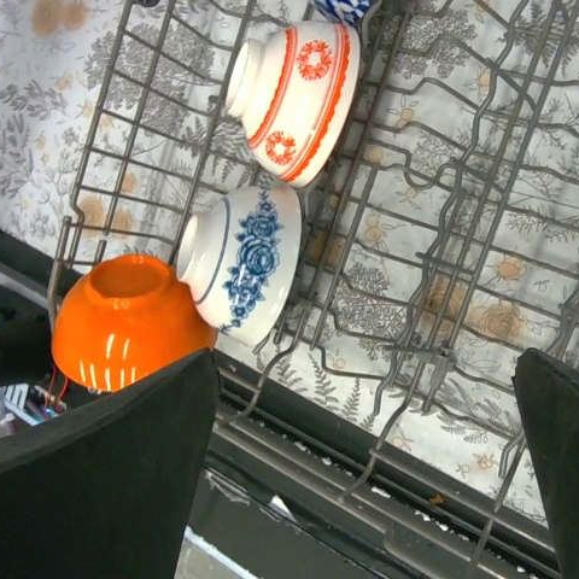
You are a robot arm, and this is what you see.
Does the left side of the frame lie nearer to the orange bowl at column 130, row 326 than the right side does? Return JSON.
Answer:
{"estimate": "yes"}
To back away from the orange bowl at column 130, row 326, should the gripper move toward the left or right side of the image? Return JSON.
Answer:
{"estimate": "right"}
